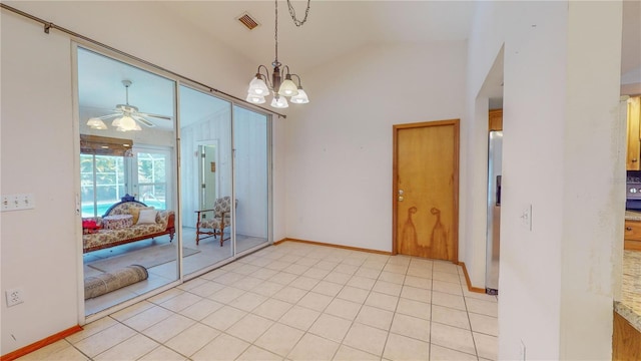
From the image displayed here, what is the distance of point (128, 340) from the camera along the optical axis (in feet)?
5.96

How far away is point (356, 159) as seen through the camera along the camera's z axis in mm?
3949

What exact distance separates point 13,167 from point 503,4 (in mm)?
3515

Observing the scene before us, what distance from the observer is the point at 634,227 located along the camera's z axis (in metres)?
1.81

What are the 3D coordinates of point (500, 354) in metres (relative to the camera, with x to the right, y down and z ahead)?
(1.14, 1.10, 1.48)

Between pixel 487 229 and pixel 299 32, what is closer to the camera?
pixel 487 229

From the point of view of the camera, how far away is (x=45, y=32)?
5.72ft

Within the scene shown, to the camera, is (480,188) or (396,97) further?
(396,97)

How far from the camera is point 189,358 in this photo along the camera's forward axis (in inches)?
64.9

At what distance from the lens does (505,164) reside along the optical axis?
144 centimetres

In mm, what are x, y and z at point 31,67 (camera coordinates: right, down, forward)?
(-2102, -820, 1692)

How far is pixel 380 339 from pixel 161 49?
3.50 metres

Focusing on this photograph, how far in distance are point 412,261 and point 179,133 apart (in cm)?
357

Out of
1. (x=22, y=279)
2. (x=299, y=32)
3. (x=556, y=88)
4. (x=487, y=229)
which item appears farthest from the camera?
(x=299, y=32)

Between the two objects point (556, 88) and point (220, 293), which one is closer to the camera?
point (556, 88)

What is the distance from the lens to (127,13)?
7.25 feet

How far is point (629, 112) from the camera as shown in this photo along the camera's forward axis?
238 centimetres

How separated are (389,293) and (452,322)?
65 cm

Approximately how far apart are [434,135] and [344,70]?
1848 millimetres

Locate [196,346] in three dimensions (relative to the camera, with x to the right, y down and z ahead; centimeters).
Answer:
(-94, 126, 176)

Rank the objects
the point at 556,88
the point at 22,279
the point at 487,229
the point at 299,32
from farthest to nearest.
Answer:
the point at 299,32
the point at 487,229
the point at 22,279
the point at 556,88

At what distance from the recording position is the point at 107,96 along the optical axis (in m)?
2.30

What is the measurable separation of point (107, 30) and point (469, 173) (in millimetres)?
4118
